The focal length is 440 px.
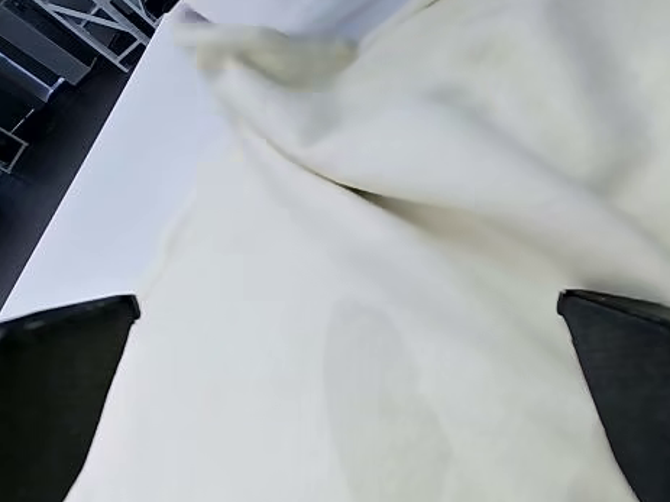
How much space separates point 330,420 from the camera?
0.442ft

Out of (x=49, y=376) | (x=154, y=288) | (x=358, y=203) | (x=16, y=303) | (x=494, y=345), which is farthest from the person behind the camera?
(x=16, y=303)

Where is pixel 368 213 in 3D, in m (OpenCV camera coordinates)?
(0.013, -0.014, 0.167)

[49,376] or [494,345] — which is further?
[494,345]

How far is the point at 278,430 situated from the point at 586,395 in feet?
0.333

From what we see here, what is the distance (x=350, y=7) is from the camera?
0.300 metres

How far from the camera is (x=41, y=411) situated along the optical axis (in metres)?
0.072

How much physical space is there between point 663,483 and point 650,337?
22mm

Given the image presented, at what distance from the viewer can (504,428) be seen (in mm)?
98

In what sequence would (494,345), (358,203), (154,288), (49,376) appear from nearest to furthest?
(49,376) < (494,345) < (358,203) < (154,288)

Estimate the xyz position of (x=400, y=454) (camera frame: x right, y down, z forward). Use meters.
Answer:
(0.017, 0.055, 0.113)

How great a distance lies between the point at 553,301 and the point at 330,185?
117 millimetres

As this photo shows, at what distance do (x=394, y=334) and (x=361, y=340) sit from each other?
0.045 ft

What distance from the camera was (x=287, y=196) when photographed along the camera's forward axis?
0.221 m

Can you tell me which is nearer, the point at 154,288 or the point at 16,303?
the point at 154,288

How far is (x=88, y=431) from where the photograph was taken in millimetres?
83

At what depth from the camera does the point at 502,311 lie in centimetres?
11.0

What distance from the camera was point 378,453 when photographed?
11.8 cm

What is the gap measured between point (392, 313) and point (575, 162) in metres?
0.067

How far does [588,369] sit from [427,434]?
4.8 cm

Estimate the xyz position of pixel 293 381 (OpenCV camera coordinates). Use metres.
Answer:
(-0.015, 0.047, 0.156)

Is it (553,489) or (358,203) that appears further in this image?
(358,203)

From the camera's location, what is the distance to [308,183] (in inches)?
8.32
